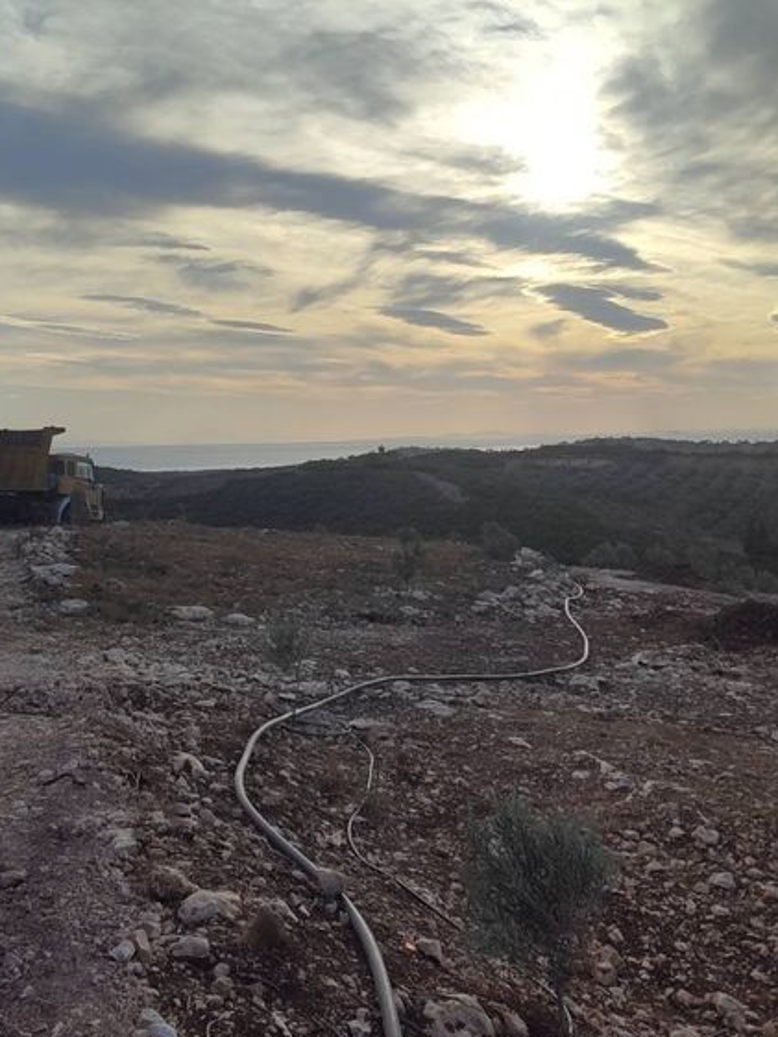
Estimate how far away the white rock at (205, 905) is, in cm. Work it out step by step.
Edge pixels: (177, 911), (241, 901)
Actual span: about 28.8 cm
Span in pixels = sqrt((241 - 177)^2 + (911 - 901)^2) = 65 px
Focal length: about 1050 px
Distance = focal length * actual span / span in pixels = 1050 * 28.8 / 65 = 465.2 cm
